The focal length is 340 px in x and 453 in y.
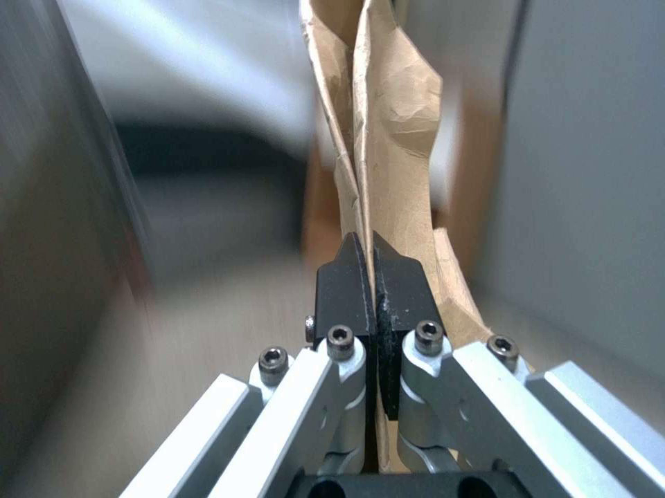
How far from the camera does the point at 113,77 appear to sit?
54.4cm

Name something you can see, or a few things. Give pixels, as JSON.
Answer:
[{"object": "creased bag", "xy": [392, 138]}]

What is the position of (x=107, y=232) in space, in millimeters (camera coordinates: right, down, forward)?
(-412, -22, 608)

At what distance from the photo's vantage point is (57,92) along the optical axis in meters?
0.497

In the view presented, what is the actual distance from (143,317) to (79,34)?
408 millimetres

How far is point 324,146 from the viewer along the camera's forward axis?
928mm

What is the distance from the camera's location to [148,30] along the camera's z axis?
556 millimetres

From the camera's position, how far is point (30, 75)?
0.468 metres

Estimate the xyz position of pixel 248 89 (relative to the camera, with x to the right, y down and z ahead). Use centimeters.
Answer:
(-17.7, -25.0, 70.3)

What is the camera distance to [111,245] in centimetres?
62.1

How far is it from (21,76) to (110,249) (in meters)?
0.242

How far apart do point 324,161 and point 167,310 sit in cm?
48.6

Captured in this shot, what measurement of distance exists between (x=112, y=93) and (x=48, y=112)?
0.090 m

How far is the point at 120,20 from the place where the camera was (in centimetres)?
52.6

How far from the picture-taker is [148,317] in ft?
2.317
